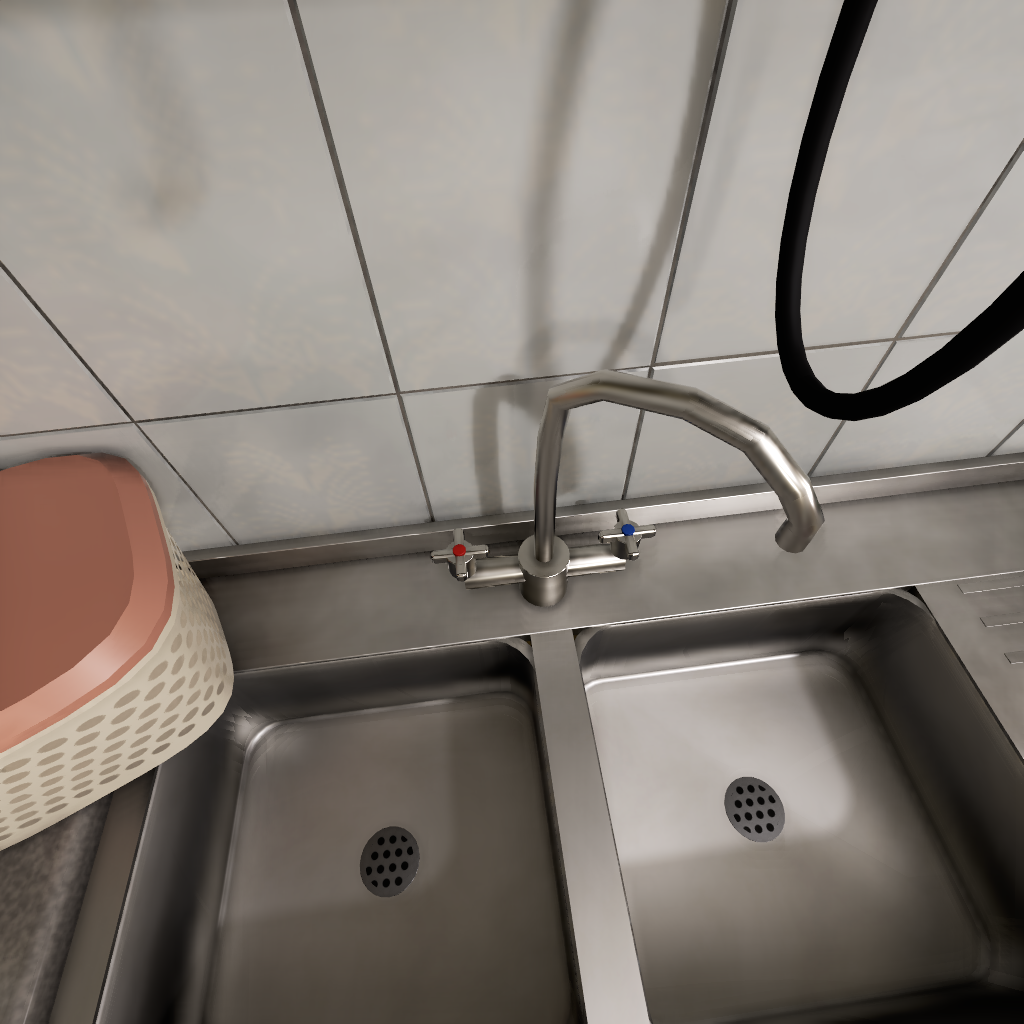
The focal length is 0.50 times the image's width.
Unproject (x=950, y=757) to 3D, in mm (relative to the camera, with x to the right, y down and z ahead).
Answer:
(412, 231, 505)

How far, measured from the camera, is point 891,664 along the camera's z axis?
1.863 feet

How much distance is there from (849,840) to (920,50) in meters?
0.632

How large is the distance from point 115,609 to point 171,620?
31 millimetres

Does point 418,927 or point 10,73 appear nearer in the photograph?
point 10,73

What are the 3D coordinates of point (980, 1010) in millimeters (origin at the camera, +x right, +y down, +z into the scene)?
(346, 368, 397)

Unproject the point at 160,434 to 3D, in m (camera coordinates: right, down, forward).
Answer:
(-0.271, -0.060, 0.414)

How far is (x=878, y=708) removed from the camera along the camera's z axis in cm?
59.6

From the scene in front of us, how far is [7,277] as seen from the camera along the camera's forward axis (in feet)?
1.012

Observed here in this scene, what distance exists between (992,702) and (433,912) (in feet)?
1.759

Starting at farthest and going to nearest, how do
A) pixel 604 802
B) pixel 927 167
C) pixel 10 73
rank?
pixel 604 802, pixel 927 167, pixel 10 73

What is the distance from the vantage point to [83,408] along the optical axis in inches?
15.21

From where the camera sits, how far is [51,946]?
14.69 inches

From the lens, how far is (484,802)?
0.565 metres

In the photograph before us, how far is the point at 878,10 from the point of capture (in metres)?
0.257

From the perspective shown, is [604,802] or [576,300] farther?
[604,802]

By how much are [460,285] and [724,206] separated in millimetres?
167

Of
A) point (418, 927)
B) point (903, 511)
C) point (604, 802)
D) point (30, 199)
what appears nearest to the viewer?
point (30, 199)

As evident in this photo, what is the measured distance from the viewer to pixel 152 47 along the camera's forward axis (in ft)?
0.778

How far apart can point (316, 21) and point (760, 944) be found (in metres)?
0.732

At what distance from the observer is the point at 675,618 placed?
0.520 m

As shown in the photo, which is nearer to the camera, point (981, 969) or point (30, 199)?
point (30, 199)

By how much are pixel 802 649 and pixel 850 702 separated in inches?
2.83
